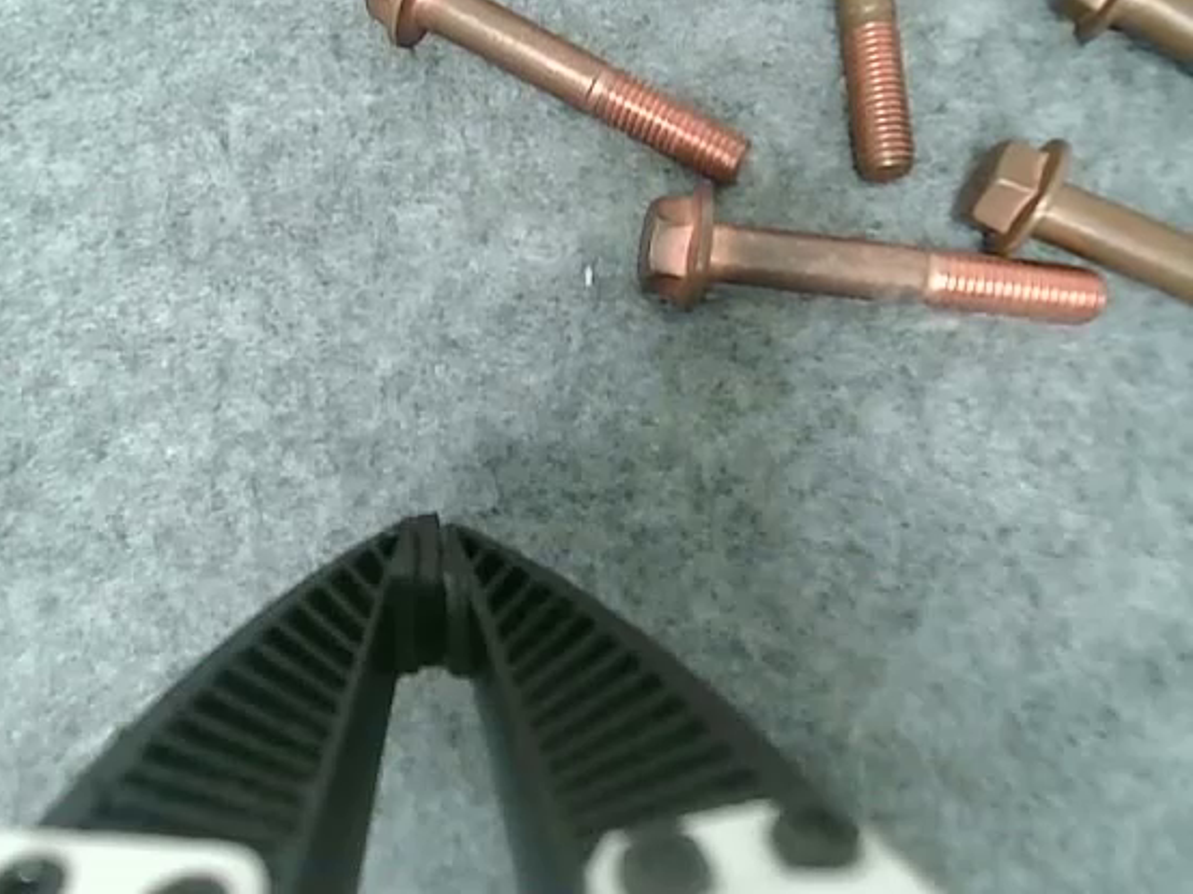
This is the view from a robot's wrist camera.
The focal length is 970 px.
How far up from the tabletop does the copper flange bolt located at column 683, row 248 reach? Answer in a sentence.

It stands 1.7 cm high.

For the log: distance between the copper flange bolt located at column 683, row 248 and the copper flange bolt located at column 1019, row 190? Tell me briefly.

Roughly 5.5 cm.

